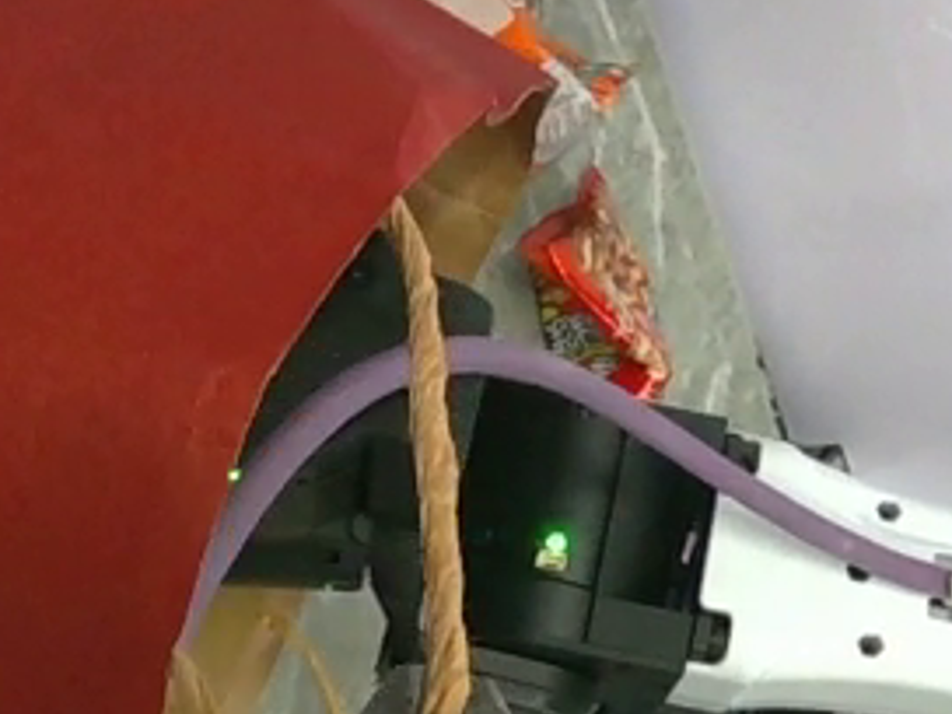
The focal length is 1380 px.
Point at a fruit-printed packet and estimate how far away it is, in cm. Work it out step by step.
Pixel: (589, 278)
Endpoints: (542, 302), (647, 277)
Span in the image = √((647 − 542)² + (302 − 277)²) = 108 px
Actual span ≈ 5.3 cm
Depth = focal length × actual span ÷ span in the image = 1380 × 5.3 ÷ 108 = 67.7 cm
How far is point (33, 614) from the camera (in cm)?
17.1
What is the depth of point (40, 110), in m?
0.182
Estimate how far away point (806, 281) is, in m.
0.844
